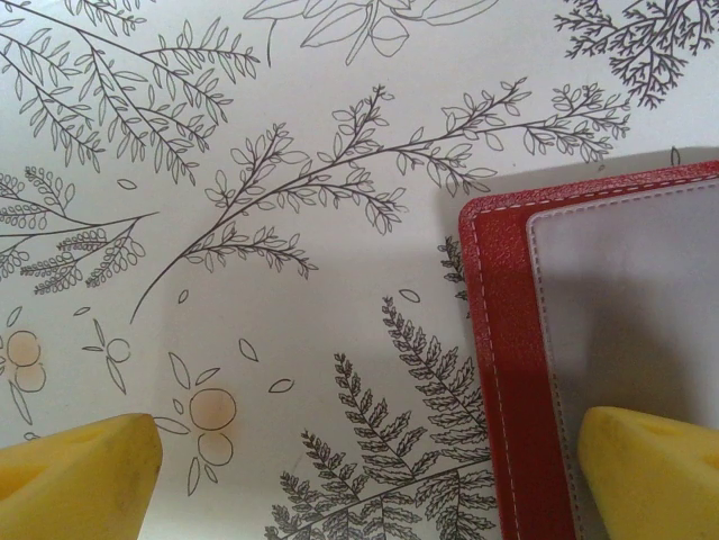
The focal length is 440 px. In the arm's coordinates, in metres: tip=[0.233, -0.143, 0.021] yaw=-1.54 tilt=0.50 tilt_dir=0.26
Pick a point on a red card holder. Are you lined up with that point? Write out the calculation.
Red card holder: pixel (535, 495)
Going straight down, the gripper lands at: (377, 415)
Error right in the picture ≈ 0.035 m
Error up in the picture ≈ -0.015 m
Picture right, in the arm's axes = (cos(yaw), sin(yaw)) = (cos(-1.54), sin(-1.54)) = (0.031, -1.000)
Picture up, in the arm's axes = (-sin(yaw), cos(yaw)) = (1.000, 0.031)
Move = error right × picture right + error up × picture up = 0.035 × (0.031, -1.000) + (-0.015) × (1.000, 0.031) = (-0.014, -0.035) m
Goal = tip + move = (0.233, -0.143) + (-0.014, -0.035) = (0.219, -0.178) m
Length of the move = √((-0.014)² + (-0.035)²) = 0.038 m
Lined up (within 0.02 m)? 0.038 ≥ 0.02, so no
